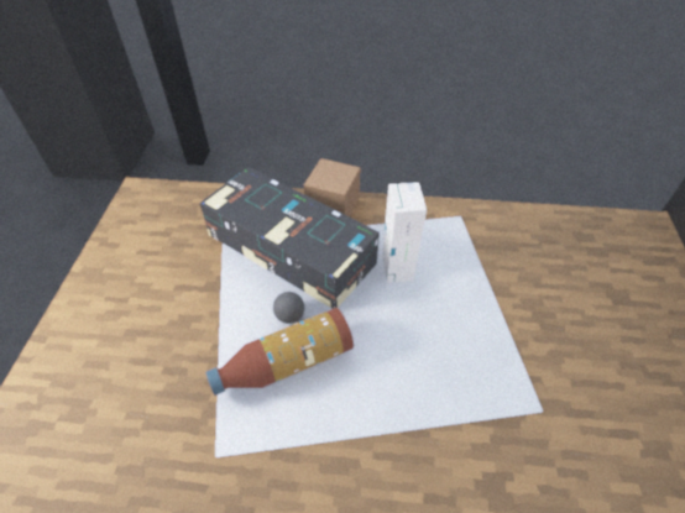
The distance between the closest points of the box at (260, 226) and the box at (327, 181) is 0.8 inches.
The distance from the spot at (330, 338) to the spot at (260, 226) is 7.7 inches.
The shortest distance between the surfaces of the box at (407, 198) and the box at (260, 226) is 0.4 inches.
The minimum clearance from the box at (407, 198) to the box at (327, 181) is 3.4 inches.
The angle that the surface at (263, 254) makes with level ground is 90 deg.
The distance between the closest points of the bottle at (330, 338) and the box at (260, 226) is 0.8 inches.
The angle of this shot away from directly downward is 41 deg.
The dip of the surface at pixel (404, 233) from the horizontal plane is 90 deg.
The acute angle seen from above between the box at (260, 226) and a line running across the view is 36 deg.
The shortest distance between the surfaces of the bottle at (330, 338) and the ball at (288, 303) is 0.6 inches.
